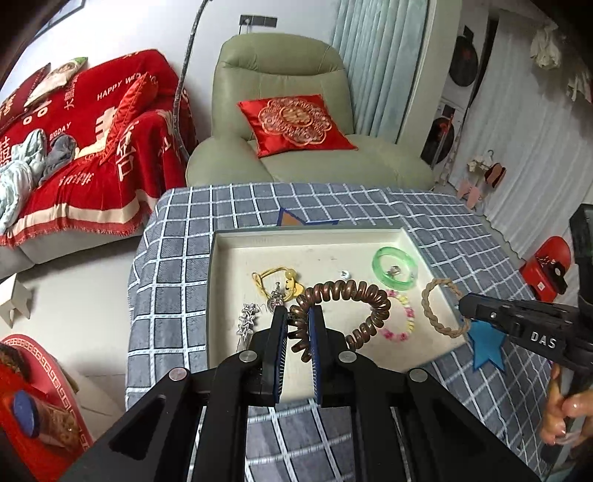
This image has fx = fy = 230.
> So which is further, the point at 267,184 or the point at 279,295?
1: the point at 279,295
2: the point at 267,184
2
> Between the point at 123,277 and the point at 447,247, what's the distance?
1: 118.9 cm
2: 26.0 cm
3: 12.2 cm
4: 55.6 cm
1
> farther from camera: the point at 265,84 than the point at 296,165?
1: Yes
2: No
1
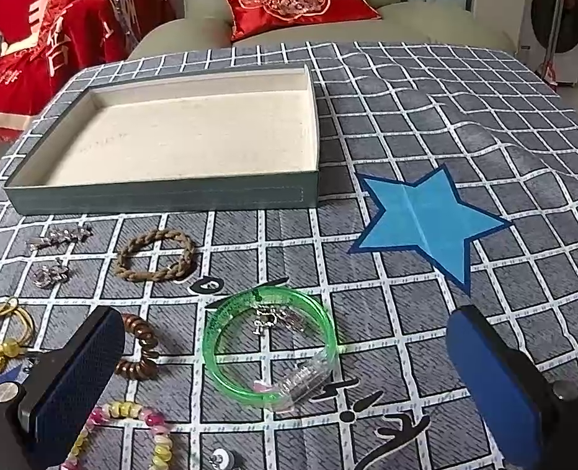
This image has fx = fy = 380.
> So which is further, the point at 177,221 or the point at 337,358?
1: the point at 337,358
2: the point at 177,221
2
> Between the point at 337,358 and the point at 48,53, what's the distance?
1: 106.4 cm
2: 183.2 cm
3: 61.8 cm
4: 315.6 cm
1
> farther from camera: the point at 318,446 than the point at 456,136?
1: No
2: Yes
1
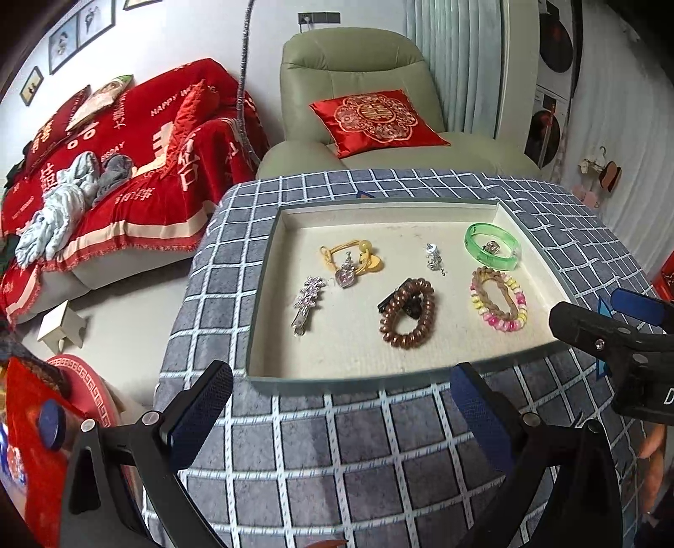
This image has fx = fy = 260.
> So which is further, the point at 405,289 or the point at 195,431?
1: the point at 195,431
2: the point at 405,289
2
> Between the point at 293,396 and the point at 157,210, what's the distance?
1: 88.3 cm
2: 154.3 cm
1
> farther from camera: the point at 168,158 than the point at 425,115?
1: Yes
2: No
2
